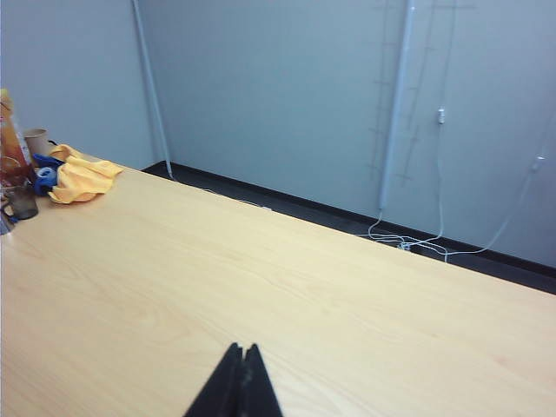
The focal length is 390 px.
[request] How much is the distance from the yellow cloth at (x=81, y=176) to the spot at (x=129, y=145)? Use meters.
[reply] 1.94
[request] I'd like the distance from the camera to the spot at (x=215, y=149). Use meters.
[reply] 2.78
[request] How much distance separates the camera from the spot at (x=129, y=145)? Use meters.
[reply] 2.81
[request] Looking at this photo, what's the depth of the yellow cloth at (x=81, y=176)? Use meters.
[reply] 0.99
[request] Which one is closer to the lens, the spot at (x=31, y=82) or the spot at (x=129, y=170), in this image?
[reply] spot at (x=129, y=170)
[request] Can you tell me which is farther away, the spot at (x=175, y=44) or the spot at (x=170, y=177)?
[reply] spot at (x=170, y=177)
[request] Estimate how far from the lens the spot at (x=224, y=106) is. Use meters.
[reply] 2.54
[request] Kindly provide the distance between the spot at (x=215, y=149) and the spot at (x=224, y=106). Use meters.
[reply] 0.36
